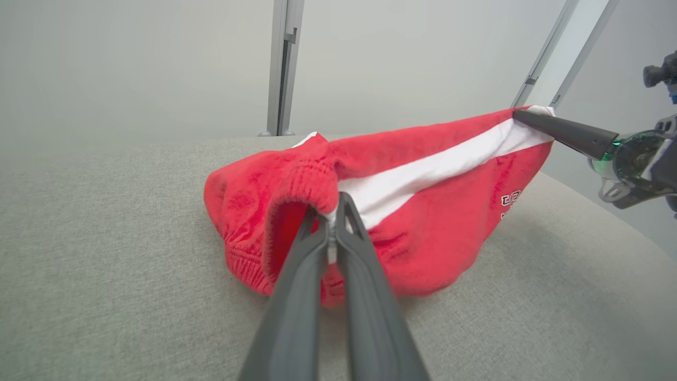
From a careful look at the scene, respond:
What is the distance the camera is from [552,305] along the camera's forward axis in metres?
0.249

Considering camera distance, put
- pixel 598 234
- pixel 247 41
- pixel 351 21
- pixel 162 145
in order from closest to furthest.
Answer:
pixel 162 145
pixel 598 234
pixel 247 41
pixel 351 21

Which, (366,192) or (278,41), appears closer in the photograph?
(366,192)

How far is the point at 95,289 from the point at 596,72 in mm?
1470

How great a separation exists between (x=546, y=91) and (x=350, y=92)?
101.6 cm

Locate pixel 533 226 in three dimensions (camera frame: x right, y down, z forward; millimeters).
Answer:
(270, 57, 352)

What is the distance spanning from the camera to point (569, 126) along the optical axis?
224mm

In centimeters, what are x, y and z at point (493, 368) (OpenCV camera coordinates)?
(11.5, 13.6, 18.6)

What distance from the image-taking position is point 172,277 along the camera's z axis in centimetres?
18.3

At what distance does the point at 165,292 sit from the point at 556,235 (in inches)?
17.90

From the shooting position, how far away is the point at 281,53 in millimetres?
604

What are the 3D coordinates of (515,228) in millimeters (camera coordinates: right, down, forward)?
(232, 58, 335)

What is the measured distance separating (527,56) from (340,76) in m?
0.840

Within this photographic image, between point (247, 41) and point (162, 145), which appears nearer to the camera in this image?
point (162, 145)

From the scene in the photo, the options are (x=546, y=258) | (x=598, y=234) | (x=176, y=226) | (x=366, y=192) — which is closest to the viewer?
(x=366, y=192)

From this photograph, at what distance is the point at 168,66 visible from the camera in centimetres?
51.4

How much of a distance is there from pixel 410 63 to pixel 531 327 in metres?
0.742

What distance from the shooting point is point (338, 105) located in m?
0.750

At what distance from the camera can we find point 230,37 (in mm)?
537

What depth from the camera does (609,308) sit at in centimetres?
26.0

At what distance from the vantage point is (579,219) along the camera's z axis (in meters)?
0.398

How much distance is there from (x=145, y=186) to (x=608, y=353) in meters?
0.464
